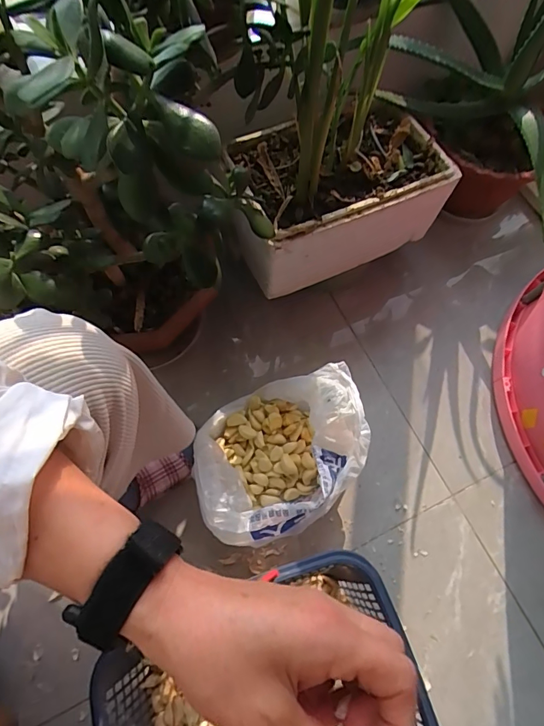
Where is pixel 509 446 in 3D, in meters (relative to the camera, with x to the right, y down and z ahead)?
(0.397, 0.140, 0.704)

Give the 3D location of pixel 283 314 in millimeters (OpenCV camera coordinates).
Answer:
(21, -90, 771)

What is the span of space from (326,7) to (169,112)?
0.749 ft

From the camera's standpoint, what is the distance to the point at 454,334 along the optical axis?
0.776 m

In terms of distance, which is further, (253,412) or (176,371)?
(176,371)

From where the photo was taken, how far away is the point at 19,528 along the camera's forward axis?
197 mm

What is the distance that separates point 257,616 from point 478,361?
68.9cm

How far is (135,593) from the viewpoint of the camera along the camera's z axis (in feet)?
0.642

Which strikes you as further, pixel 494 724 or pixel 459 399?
pixel 459 399

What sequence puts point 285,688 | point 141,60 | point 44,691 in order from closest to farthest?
point 285,688, point 141,60, point 44,691

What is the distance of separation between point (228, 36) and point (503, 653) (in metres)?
0.852

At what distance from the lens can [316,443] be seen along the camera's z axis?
1.960 feet

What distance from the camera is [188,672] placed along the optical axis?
18.7 centimetres

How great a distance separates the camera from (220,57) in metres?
0.463

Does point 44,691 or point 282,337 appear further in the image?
point 282,337

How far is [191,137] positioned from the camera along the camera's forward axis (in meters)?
0.300

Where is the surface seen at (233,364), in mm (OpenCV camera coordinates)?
(-73, 4, 799)

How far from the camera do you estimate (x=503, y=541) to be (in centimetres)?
65.5

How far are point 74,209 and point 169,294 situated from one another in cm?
16.6

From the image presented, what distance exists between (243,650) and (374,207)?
0.575 meters

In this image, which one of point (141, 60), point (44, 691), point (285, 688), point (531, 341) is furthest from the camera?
point (531, 341)

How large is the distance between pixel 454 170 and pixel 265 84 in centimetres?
32.4

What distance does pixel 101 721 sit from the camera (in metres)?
0.426
